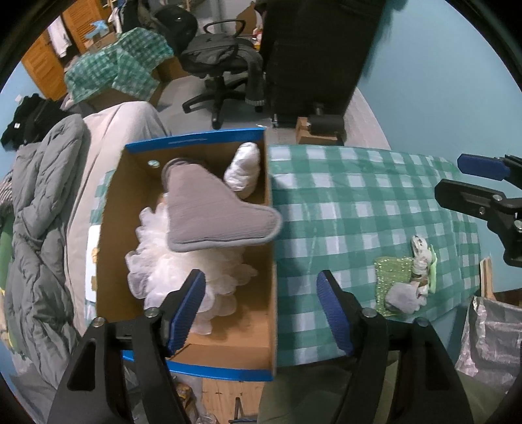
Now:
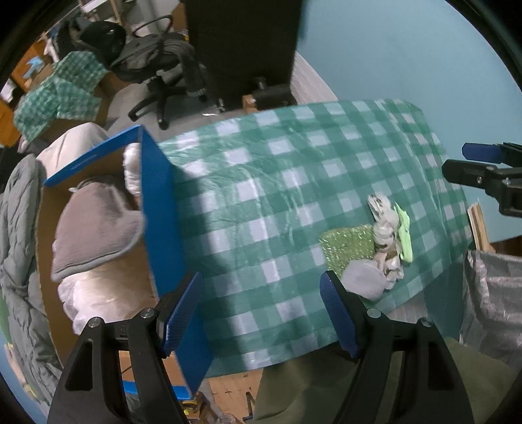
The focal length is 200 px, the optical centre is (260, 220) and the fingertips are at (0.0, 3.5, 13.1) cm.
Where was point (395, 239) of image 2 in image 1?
[427, 272]
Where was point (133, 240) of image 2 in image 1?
[274, 231]
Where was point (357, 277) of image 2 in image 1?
[397, 296]
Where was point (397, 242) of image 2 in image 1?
[428, 275]
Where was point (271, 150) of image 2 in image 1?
[349, 182]
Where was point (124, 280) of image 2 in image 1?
[223, 264]
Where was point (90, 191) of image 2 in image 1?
[200, 172]
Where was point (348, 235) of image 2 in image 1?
[395, 263]
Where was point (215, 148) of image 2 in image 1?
[305, 168]
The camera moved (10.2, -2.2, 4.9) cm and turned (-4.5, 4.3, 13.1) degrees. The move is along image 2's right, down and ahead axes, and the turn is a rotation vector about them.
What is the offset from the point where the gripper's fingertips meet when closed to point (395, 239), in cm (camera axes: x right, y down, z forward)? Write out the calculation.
Match in image 1: (427, 272)
Lens distortion: too large to triangulate
Estimated depth ≈ 23.4 cm
Right of the camera ≈ 19.0 cm
Down from the camera ≈ 2.7 cm
From the fingertips = (right, down, depth) - fingertips = (19.0, 2.7, 23.4) - (0.0, 3.5, 13.1) = (19.0, -0.8, 10.3) cm
Would the fingertips close on that exact spot? no
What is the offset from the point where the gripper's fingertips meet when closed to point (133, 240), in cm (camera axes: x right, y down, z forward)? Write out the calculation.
Match in image 1: (274, 231)
Lens distortion: too large to triangulate
Estimated depth ≈ 13.8 cm
Right of the camera ≈ -10.2 cm
Down from the camera ≈ 1.7 cm
From the fingertips = (right, down, depth) - fingertips = (-10.2, 1.7, 13.8) - (0.0, 3.5, 13.1) = (-10.2, -1.8, 0.7) cm
Would the fingertips close on that exact spot? no
